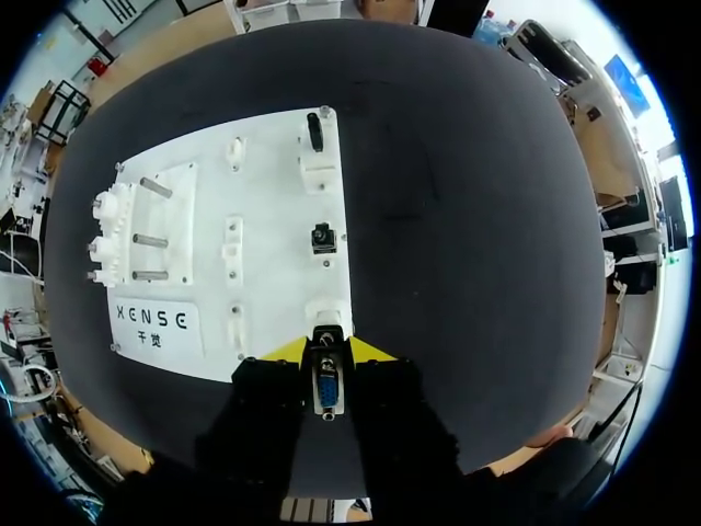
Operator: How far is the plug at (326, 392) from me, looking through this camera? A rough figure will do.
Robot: 95 millimeters
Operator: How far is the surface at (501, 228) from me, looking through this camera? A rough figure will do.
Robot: 193 millimeters
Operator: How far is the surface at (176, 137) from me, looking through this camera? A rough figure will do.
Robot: 201 millimeters
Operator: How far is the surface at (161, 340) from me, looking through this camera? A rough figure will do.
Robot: 173 millimeters
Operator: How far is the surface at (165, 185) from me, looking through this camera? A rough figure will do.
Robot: 181 millimeters
